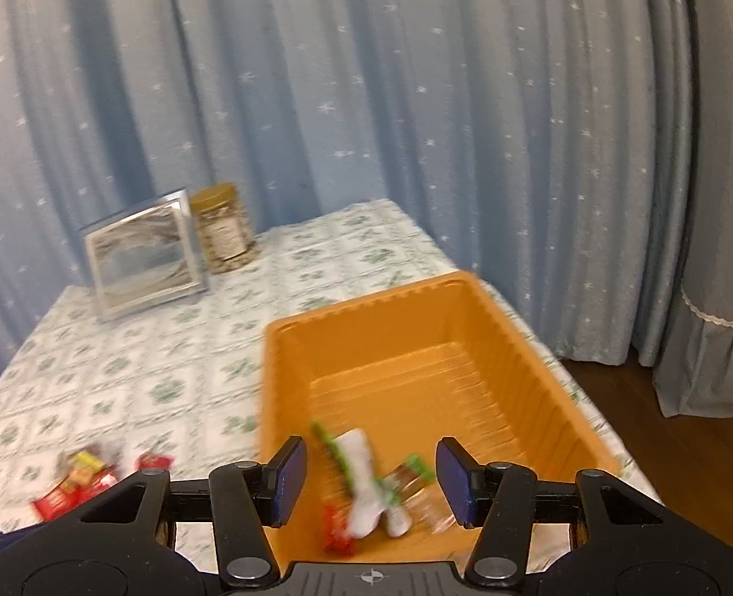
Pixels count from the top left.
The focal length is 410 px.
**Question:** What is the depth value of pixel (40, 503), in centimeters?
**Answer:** It's about 28.5 cm away.

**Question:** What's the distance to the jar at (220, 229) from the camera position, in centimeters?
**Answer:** Its depth is about 67.4 cm.

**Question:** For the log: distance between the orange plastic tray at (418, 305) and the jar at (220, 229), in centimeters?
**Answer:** Around 41.3 cm, point to point.

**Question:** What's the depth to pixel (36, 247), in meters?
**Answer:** It's 0.756 m away.

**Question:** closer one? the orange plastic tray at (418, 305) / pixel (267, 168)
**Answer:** The orange plastic tray at (418, 305) is in front.

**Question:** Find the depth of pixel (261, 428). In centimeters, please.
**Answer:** About 29.0 cm.

